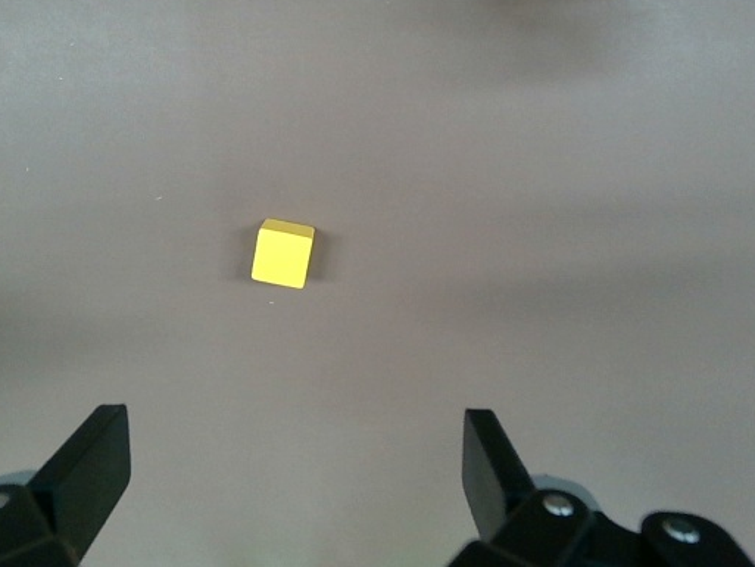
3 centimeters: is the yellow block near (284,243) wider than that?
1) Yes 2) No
1) Yes
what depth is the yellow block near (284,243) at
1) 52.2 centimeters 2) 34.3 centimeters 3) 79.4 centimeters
1) 52.2 centimeters
